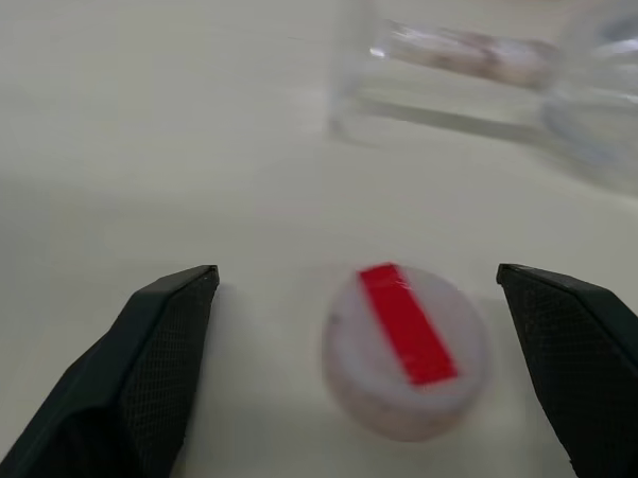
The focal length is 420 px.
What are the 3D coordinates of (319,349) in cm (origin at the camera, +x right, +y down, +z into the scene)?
(0.0, 2.6, 9.9)

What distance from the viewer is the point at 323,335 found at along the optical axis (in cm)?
10.0

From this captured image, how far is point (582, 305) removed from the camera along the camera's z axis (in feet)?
0.237

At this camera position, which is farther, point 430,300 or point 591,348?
point 430,300

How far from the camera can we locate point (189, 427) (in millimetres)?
86

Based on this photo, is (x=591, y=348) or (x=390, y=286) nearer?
(x=591, y=348)

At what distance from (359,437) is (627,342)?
0.168 feet

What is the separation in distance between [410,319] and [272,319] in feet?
0.114

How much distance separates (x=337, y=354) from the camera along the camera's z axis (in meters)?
0.090

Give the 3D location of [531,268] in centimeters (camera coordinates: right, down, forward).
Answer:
(4.7, 0.7, 9.2)

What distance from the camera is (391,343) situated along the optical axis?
8.6 centimetres

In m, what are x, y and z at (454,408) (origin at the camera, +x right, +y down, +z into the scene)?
(0.027, 0.034, 0.083)

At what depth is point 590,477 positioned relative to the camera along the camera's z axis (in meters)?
0.067

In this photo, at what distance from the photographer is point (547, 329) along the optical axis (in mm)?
81

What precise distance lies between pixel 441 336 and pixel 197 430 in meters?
0.054

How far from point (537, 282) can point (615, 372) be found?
25mm

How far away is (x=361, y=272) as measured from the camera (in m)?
0.101

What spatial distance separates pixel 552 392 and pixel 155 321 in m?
0.073

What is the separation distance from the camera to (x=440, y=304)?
0.307 ft
